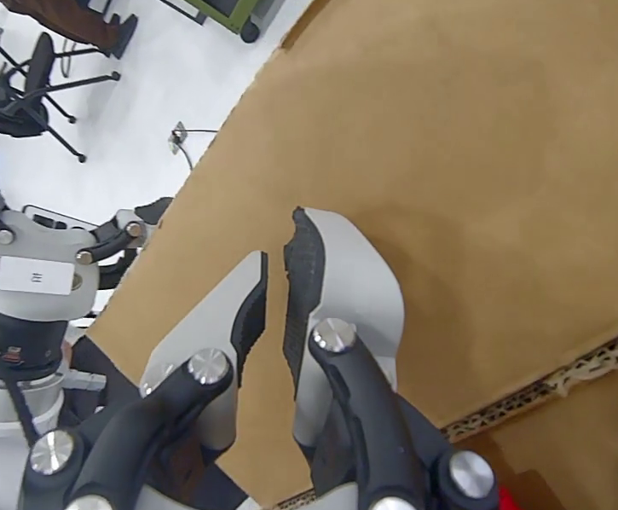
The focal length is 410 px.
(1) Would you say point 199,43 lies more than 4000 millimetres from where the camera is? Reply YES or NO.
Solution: NO
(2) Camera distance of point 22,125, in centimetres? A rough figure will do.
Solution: 221 centimetres
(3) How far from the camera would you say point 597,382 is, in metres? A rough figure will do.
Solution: 0.24 metres
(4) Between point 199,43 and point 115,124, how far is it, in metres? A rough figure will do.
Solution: 0.82 metres
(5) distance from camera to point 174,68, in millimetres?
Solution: 1908 millimetres
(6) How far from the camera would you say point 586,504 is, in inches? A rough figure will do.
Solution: 9 inches
